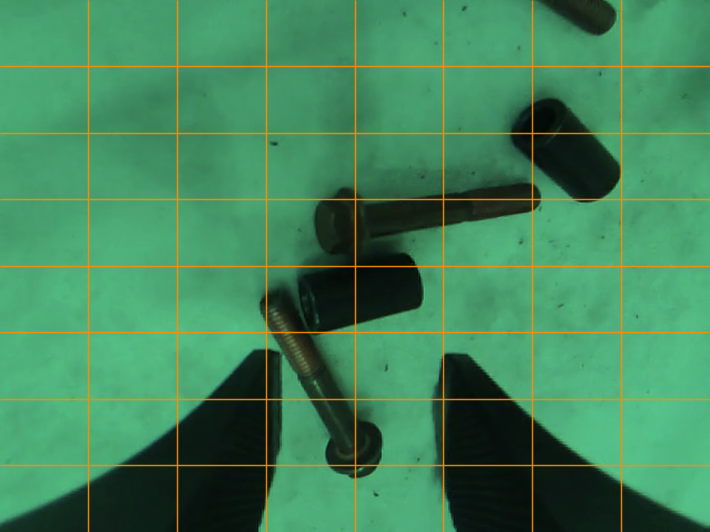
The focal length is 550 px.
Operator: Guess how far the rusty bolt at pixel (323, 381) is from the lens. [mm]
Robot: The estimated depth of the rusty bolt at pixel (323, 381) from the camera is 171 mm.
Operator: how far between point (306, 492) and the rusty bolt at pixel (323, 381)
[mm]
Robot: The rusty bolt at pixel (323, 381) lies at a distance from point (306, 492) of about 58 mm.
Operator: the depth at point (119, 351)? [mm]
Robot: The distance between the lens and point (119, 351) is 152 mm.
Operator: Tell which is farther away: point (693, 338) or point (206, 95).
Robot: Of point (693, 338) and point (206, 95), the camera is farther from point (693, 338).
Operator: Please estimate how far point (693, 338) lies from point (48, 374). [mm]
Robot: As the crow flies, point (693, 338) to point (48, 374) is 256 mm.
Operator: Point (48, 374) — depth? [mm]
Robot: Point (48, 374) lies at roughly 147 mm from the camera.
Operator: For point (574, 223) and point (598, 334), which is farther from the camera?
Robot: Of the pair point (574, 223) and point (598, 334), the one farther out is point (598, 334).
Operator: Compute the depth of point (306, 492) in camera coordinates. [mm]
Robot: Point (306, 492) is at a depth of 202 mm.
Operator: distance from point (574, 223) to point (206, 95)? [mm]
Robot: In the real scene, point (574, 223) and point (206, 95) are separated by 131 mm, point to point.
